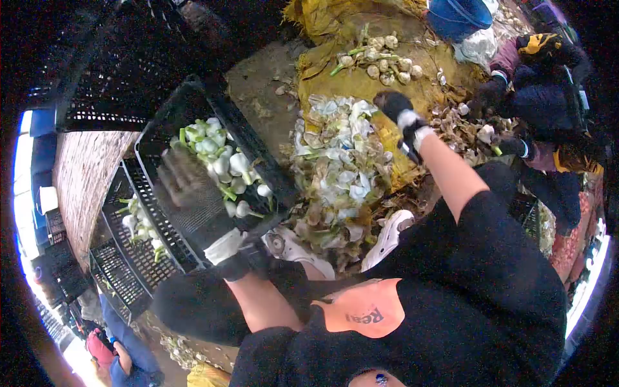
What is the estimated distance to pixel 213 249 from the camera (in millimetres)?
246

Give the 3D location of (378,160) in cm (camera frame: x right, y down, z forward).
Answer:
(21.2, -9.4, 60.9)

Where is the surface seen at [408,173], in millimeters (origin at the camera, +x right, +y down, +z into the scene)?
(326, -53, 619)

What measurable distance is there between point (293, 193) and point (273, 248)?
7.16 inches

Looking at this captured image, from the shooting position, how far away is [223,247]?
250mm

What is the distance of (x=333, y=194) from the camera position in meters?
0.56

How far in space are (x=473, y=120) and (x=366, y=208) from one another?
1.901 ft

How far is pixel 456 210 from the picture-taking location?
0.26m

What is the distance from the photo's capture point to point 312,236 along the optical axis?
60.0 cm

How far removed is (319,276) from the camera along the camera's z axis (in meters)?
0.55

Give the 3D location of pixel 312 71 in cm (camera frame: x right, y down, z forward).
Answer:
(0.1, -39.6, 58.2)

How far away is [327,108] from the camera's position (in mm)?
575

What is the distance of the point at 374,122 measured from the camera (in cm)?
59.2

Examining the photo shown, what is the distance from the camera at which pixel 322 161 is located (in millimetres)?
557
